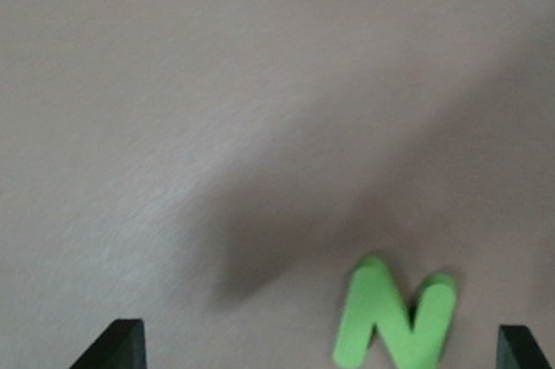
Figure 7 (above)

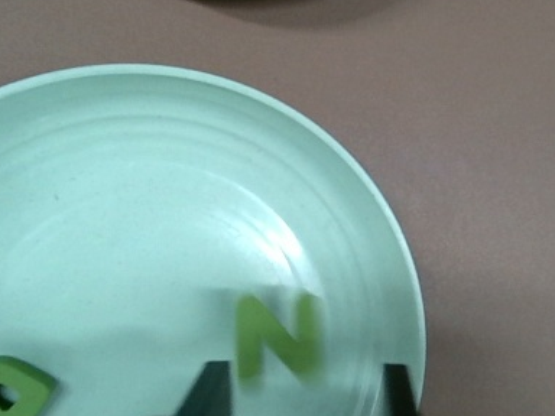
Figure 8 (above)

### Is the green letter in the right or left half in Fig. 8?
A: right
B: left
B: left

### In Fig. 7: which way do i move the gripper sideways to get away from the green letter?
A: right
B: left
B: left

